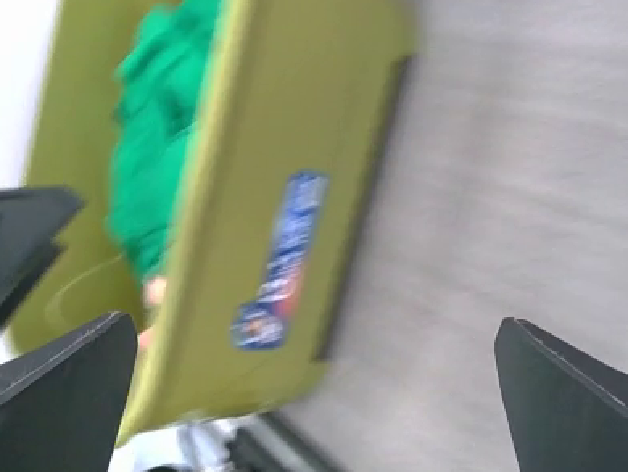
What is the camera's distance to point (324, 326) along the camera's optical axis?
1.527 ft

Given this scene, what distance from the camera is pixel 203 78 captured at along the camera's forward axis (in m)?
0.450

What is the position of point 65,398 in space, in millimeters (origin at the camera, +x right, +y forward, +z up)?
(-45, 112, -29)

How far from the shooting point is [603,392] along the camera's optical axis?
9.7 cm

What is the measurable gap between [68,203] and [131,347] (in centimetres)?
15.8

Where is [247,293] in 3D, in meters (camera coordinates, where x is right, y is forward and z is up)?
(-0.042, 0.397, -0.037)

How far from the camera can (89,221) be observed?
0.590m

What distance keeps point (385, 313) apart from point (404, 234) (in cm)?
5.7

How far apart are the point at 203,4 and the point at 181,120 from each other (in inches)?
3.67

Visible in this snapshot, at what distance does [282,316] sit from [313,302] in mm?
30

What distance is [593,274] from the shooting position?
1.115ft

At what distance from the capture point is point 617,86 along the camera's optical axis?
1.132 feet

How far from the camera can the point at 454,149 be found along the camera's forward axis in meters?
0.420

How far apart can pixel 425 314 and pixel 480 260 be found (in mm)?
54

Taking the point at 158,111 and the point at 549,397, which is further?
the point at 158,111

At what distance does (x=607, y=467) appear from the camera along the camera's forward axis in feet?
0.301

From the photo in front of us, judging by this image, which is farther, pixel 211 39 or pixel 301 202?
pixel 211 39

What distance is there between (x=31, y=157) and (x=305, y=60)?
0.288 m

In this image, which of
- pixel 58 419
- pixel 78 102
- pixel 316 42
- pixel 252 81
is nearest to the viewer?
pixel 58 419

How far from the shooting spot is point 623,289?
0.327 m

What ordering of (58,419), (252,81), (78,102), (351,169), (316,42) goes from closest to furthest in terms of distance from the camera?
(58,419), (252,81), (316,42), (351,169), (78,102)

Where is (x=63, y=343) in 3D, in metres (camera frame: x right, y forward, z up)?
(-0.048, 0.122, -0.021)

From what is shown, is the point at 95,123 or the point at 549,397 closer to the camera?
the point at 549,397
